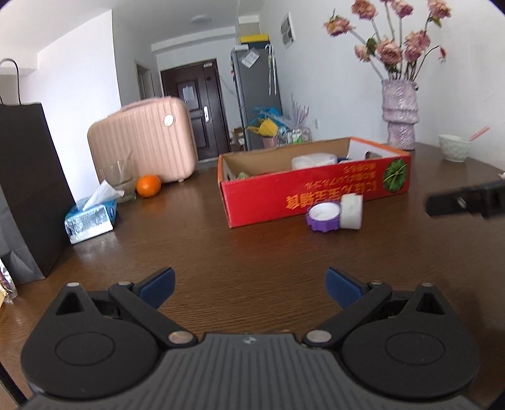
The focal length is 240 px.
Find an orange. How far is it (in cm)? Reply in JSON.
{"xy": [147, 184], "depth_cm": 53.9}
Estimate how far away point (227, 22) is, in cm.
324.4
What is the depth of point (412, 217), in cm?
28.2
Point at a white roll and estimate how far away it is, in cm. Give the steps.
Pixel: (351, 210)
Edges: (350, 229), (351, 193)
Size in the image = √((351 - 350)² + (229 - 193)²) = 36 px
Physical size ≈ 4.4 cm
Distance = focal length × physical size / size in the image = 240 × 4.4 / 36 = 29.3 cm
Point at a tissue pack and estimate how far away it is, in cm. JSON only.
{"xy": [92, 217], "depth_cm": 37.8}
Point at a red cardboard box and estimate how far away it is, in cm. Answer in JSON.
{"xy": [316, 191], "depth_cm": 33.3}
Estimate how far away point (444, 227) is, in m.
0.243
